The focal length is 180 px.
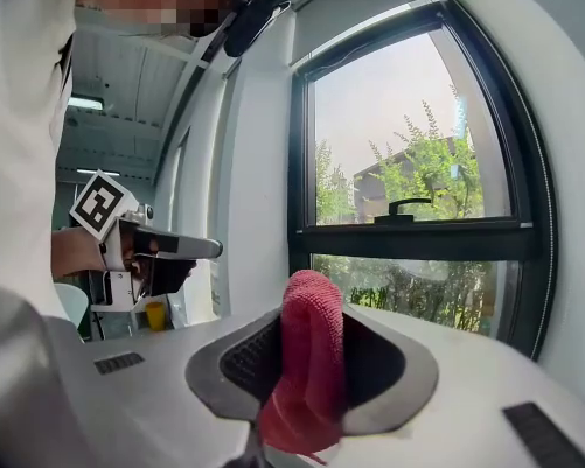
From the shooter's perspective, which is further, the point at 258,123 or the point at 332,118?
the point at 332,118

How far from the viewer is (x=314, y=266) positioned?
75.6 centimetres

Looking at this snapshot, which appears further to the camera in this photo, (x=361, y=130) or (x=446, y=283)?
(x=361, y=130)

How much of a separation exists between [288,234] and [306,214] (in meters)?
0.102

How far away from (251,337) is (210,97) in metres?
1.857

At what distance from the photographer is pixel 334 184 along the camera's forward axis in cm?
68.2

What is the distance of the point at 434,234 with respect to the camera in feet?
1.173

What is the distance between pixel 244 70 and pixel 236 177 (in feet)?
1.481

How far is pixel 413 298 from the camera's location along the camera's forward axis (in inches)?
18.76

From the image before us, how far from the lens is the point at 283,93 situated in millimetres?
639

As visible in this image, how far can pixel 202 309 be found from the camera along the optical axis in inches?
49.36

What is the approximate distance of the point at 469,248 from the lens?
0.299 m

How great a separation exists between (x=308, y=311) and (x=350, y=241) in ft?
1.599

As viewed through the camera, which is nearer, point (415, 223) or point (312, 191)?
point (415, 223)

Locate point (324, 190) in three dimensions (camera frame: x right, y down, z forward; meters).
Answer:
(0.130, -0.180, 0.712)

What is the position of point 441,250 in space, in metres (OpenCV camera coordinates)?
(0.367, 0.046, 0.349)

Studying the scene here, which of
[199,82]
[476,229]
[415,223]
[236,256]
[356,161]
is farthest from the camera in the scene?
[199,82]

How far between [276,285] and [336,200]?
39.9cm

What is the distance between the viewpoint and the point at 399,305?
50.8 centimetres

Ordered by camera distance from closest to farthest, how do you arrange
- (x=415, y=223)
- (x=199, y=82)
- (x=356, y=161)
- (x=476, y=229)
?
1. (x=476, y=229)
2. (x=415, y=223)
3. (x=356, y=161)
4. (x=199, y=82)

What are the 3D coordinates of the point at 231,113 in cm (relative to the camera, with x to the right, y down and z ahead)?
(-22.2, -41.5, 53.3)

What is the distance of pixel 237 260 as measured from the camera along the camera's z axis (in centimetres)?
51.5

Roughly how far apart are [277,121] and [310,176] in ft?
0.844
